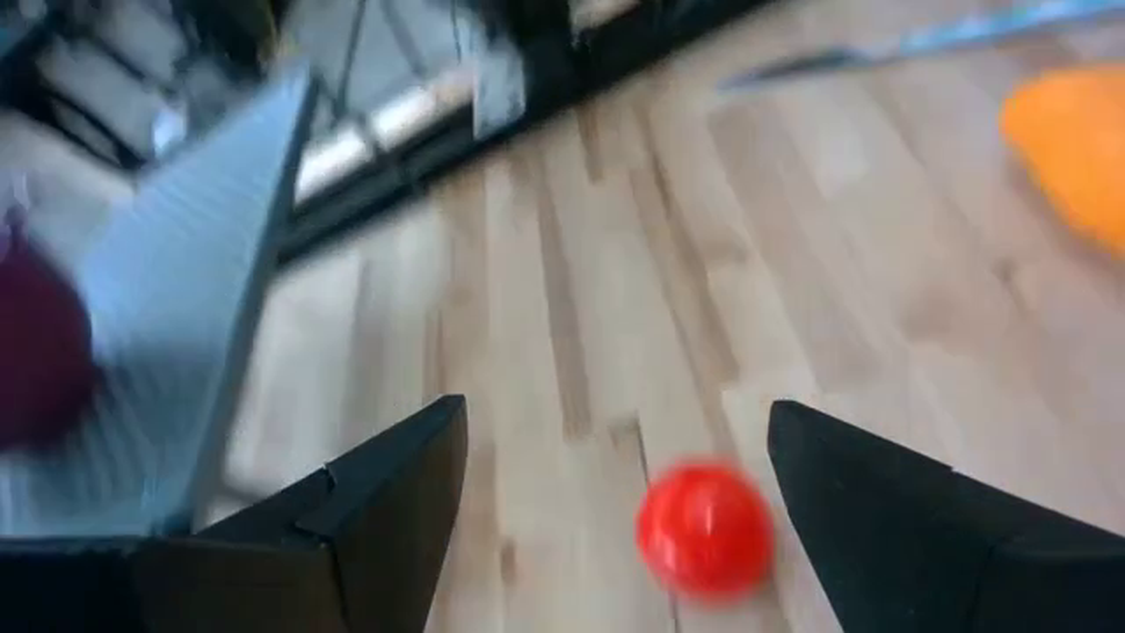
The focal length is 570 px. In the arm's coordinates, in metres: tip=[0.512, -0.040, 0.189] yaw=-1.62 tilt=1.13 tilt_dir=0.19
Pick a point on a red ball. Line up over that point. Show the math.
Red ball: pixel (704, 530)
Where the gripper would land: (788, 618)
Gap right in the image ≈ -0.017 m
Gap up in the image ≈ 0.023 m
Image right, in the arm's axes = (cos(yaw), sin(yaw)) = (cos(-1.62), sin(-1.62)) = (-0.049, -0.999)
Image up, in the arm's axes = (-sin(yaw), cos(yaw)) = (0.999, -0.049)
Move = gap right × image right + gap up × image up = -0.017 × (-0.049, -0.999) + 0.023 × (0.999, -0.049) = (0.024, 0.016) m
Goal = tip + move = (0.512, -0.040) + (0.024, 0.016) = (0.536, -0.024) m
Length of the move = √(0.024² + 0.016²) = 0.029 m
Lined up already (within 0.02 m)? 0.029 ≥ 0.02, so no
